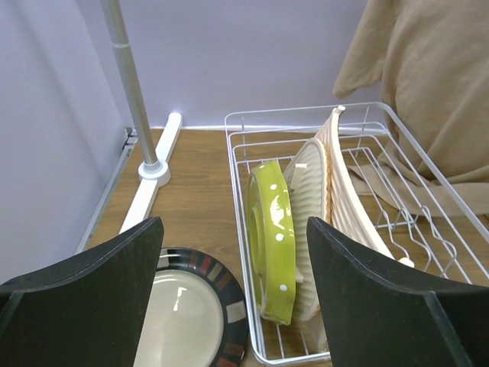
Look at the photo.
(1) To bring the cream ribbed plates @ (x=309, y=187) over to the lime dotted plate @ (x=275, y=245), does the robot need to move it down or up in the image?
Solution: down
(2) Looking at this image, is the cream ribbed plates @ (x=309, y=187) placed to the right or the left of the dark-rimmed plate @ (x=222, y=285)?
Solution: right
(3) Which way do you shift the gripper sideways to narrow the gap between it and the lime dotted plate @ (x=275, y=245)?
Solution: right
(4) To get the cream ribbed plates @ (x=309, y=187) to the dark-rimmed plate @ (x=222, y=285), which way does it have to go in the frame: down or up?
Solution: down
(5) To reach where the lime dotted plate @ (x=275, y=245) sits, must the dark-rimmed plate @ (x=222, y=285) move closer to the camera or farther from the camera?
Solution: closer
